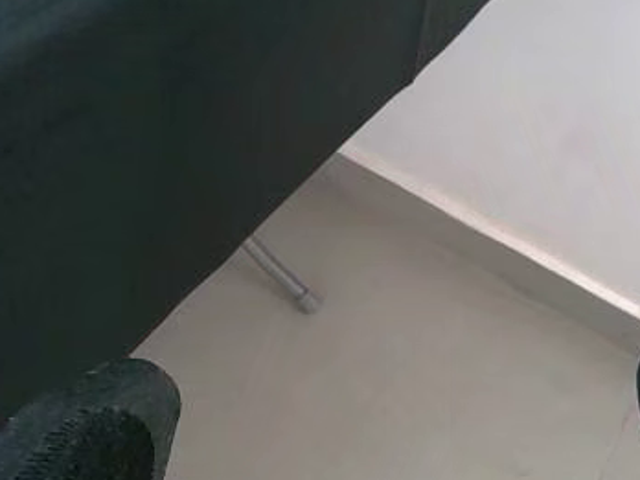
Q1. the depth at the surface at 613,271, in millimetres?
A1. roughly 919 millimetres

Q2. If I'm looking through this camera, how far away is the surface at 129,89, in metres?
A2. roughly 0.202 metres

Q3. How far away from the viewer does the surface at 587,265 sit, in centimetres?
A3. roughly 94.0 centimetres

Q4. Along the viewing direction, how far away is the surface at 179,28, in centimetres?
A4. roughly 20.8 centimetres

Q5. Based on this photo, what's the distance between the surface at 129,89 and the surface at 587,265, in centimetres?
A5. roughly 83.9 centimetres

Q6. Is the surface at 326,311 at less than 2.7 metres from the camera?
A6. yes

